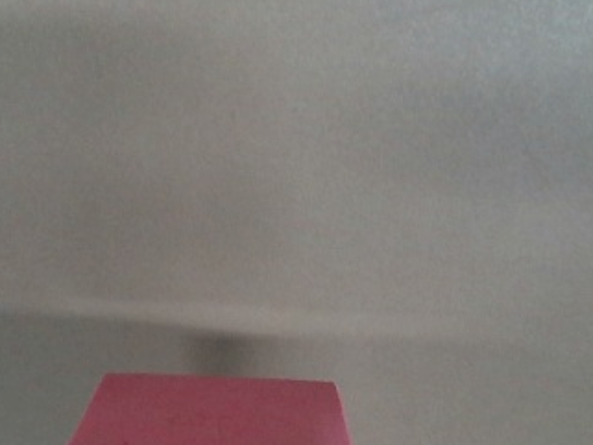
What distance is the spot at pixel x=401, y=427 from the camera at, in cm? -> 23.1
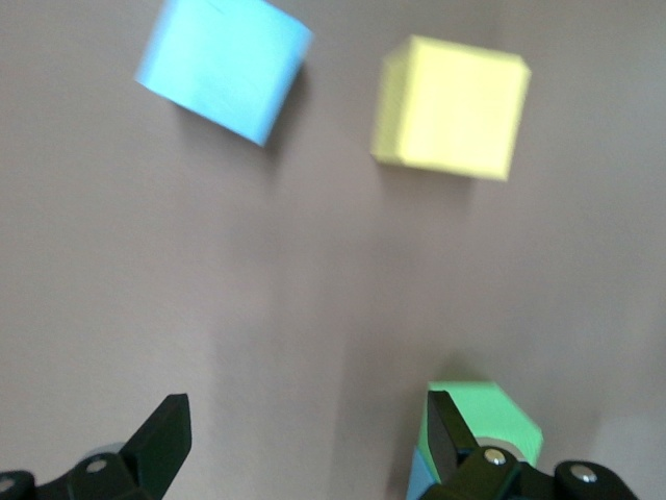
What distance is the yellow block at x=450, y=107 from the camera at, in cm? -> 20.9
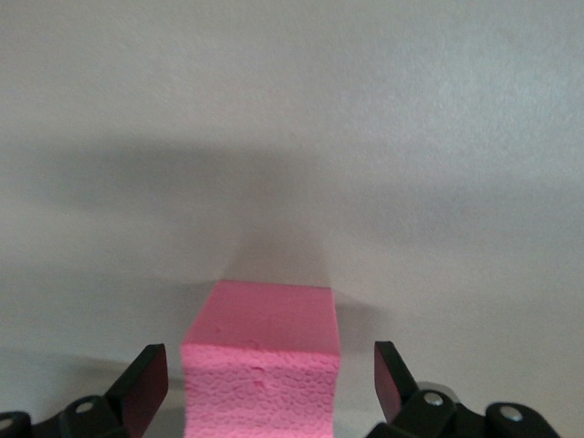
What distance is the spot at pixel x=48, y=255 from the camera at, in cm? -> 18.6
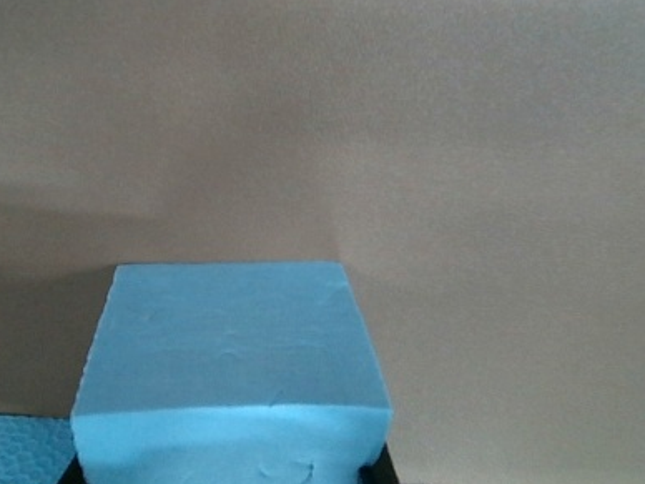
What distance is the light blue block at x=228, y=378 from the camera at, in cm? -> 13.0
